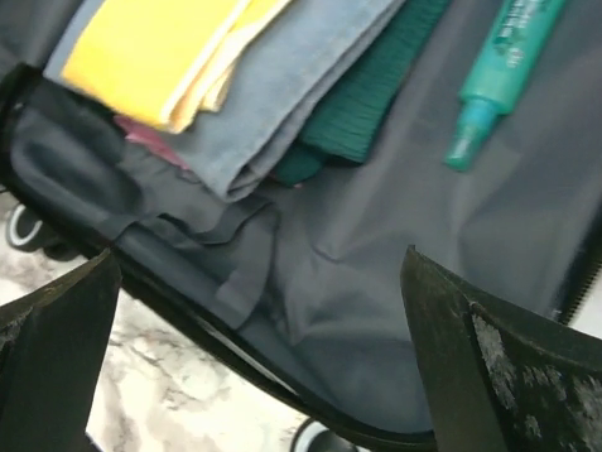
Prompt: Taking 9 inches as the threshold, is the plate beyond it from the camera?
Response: Not in frame.

Prompt: Find a dark green cloth and give the pixel.
Response: <376, 86>

Prompt: Where in the image can you see a marker?
Response: <515, 23>

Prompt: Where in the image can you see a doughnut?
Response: Not found.

